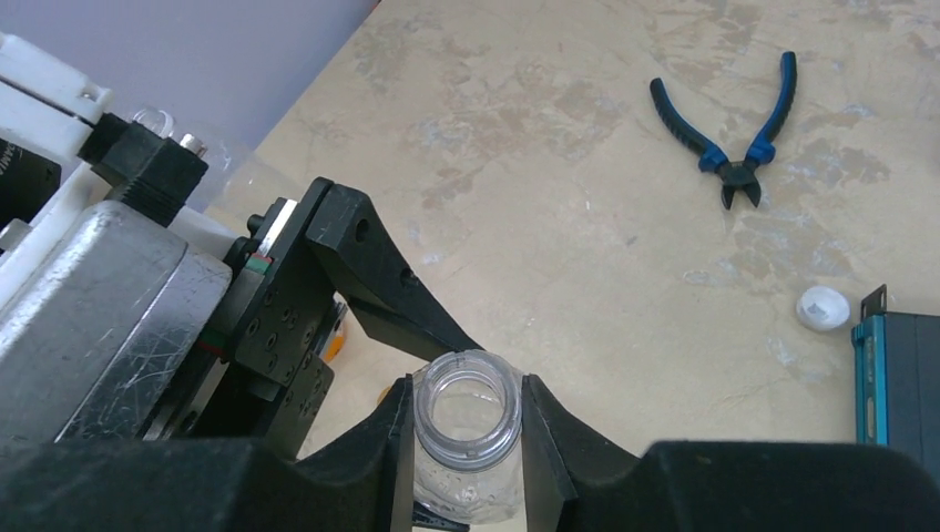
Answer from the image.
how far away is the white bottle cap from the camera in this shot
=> 34.4 cm
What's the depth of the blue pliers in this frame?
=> 38.7 cm
